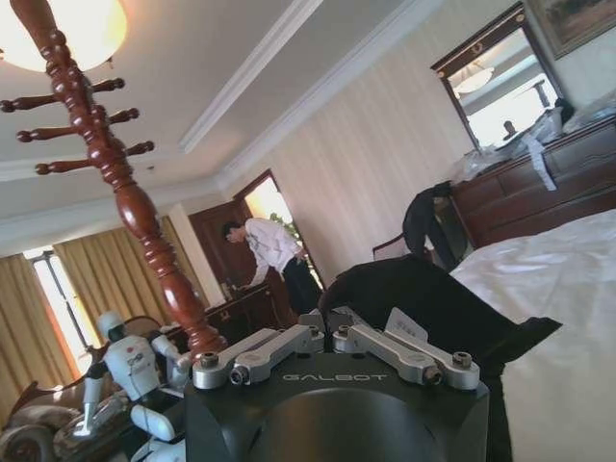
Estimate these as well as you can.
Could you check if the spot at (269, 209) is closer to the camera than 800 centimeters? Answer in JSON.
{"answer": true}
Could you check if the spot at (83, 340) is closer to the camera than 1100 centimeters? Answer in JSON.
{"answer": true}
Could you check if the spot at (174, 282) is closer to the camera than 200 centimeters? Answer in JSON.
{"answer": true}
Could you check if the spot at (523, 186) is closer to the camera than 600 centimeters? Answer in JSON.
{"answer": true}
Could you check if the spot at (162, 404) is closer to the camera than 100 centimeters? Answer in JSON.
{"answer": false}
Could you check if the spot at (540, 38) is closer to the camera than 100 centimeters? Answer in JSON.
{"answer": false}
